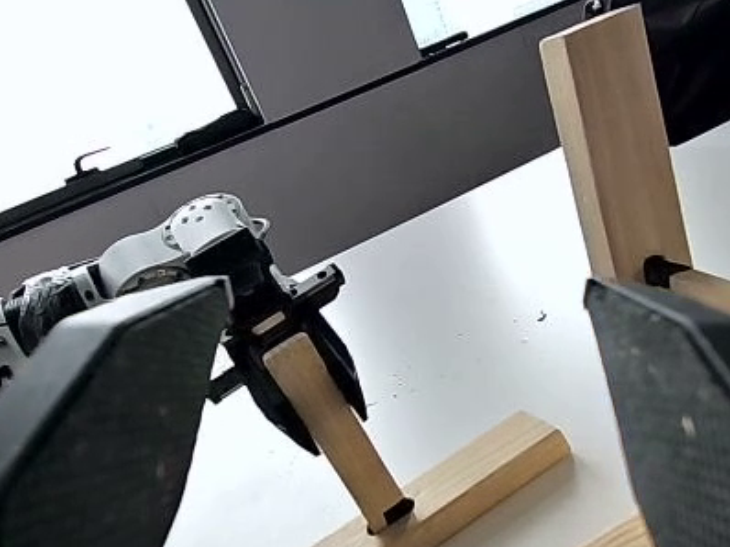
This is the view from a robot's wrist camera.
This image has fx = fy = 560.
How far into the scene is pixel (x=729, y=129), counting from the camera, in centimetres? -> 68.2 centimetres
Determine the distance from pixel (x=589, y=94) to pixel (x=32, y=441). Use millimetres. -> 198 millimetres
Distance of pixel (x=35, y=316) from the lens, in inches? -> 14.4 inches
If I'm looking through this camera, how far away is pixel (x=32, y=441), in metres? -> 0.062 metres
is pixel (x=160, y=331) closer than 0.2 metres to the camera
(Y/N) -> Y
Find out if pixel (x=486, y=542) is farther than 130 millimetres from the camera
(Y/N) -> Y
